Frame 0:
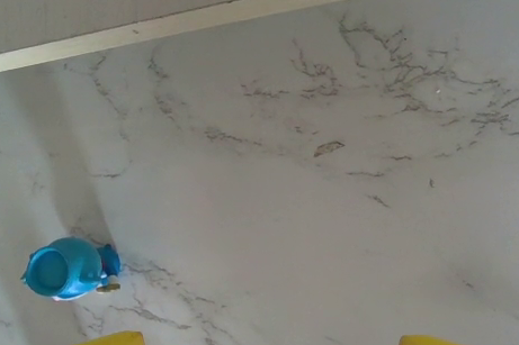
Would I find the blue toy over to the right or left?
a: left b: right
a
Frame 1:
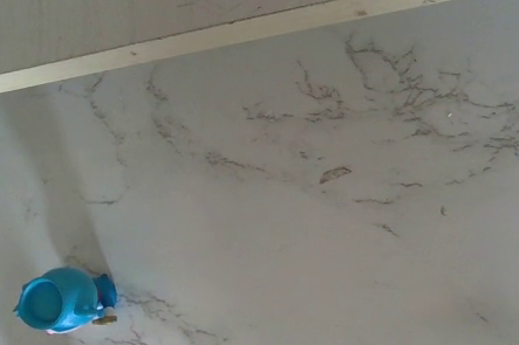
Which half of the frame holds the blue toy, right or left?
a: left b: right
a
